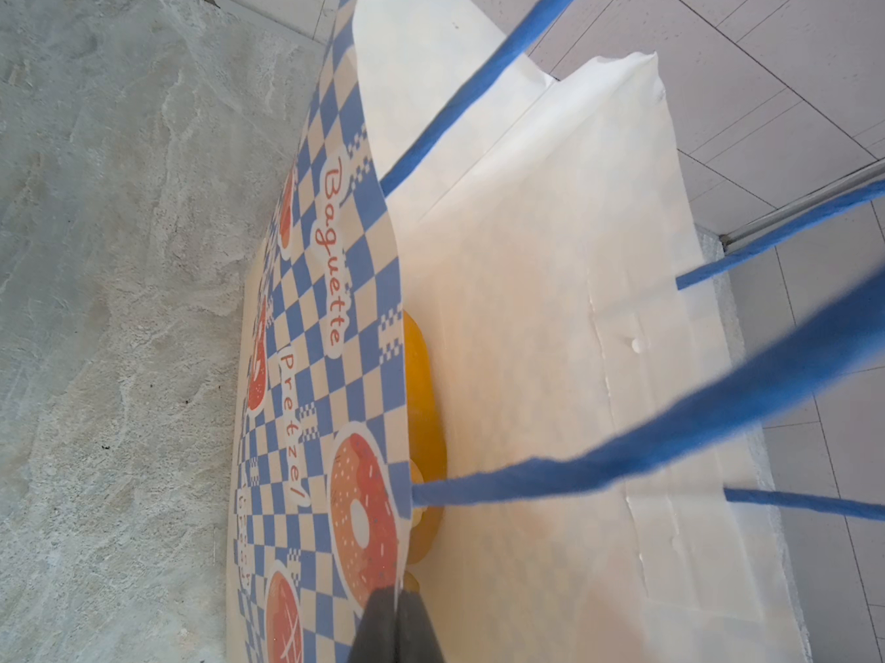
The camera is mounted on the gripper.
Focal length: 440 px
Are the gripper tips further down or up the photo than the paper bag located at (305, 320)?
The gripper tips are further down in the photo.
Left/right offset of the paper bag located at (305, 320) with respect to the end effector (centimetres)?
From here, 2.5 centimetres to the left.
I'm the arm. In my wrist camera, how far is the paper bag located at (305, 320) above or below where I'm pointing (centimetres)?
Just 3.3 centimetres up.
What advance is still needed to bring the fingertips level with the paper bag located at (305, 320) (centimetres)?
Roughly 6.5 centimetres ahead of the tips.
